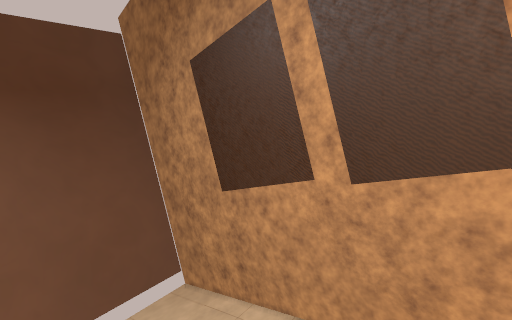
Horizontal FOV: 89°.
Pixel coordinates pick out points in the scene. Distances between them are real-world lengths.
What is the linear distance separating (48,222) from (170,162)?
3.963ft

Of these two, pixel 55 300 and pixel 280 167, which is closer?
pixel 280 167

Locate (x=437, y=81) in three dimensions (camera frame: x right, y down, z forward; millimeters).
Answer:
(748, -323, 1080)

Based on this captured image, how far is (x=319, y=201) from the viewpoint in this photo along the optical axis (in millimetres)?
1553

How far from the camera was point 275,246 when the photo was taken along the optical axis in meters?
1.857

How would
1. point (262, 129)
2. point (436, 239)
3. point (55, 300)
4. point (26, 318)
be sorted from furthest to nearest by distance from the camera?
point (55, 300), point (26, 318), point (262, 129), point (436, 239)

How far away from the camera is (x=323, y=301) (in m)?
1.664

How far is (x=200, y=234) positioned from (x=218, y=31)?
174.9 centimetres

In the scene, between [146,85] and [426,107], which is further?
[146,85]

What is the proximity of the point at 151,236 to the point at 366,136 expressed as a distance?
8.806 feet

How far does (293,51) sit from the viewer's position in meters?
1.491

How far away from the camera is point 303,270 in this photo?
1.727 m

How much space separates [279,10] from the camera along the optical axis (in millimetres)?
1504

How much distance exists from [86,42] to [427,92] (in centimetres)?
330.6

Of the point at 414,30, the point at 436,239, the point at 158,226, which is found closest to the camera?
the point at 414,30

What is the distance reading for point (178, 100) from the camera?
232.7 cm

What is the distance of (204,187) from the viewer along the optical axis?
7.546 feet

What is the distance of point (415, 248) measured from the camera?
49.17 inches

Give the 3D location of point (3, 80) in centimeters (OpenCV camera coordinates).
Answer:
(-226.0, -71.1, 234.5)

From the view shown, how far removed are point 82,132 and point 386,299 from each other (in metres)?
3.008

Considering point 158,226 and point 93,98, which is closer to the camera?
point 93,98

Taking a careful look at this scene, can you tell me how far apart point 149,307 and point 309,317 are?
5.279ft

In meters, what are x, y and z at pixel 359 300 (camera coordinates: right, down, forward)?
(0.590, 0.801, 1.494)
